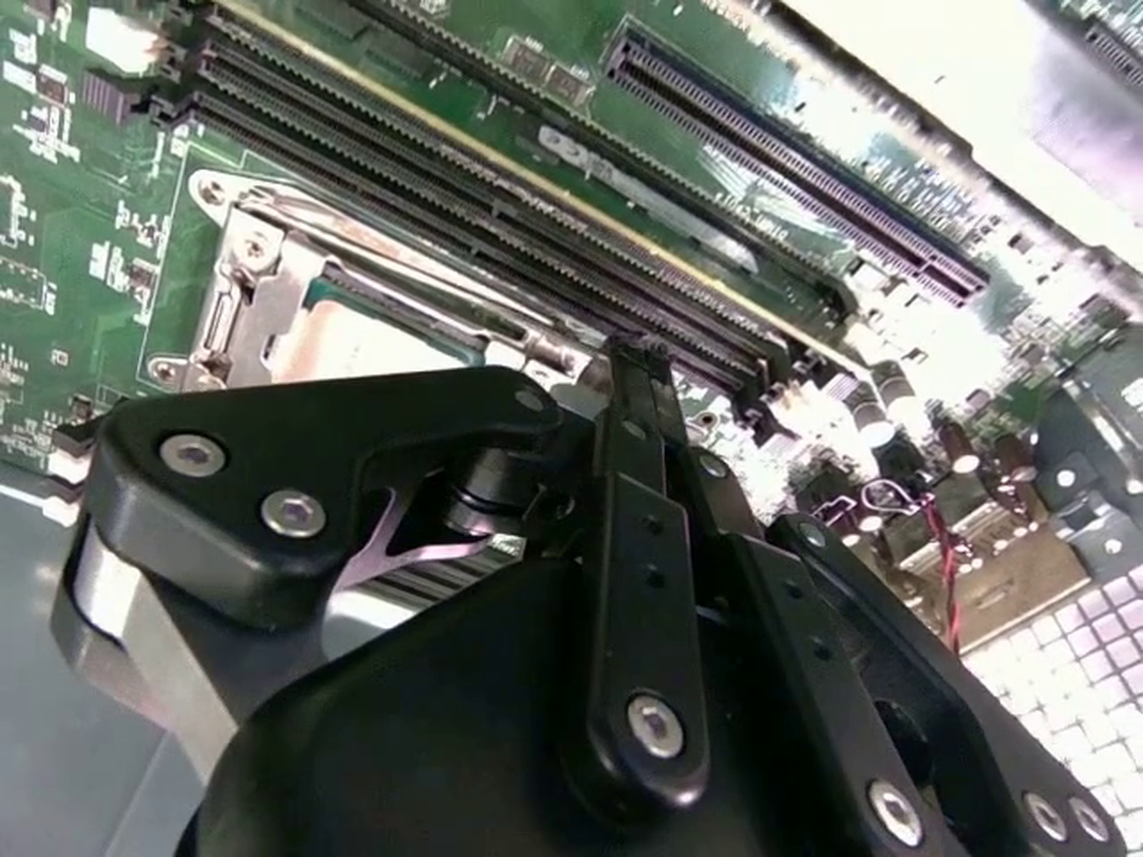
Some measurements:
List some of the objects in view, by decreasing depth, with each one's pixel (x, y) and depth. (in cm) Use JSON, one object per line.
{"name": "red wire", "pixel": [952, 609], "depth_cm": 16.6}
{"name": "green motherboard", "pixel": [636, 118], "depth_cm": 13.5}

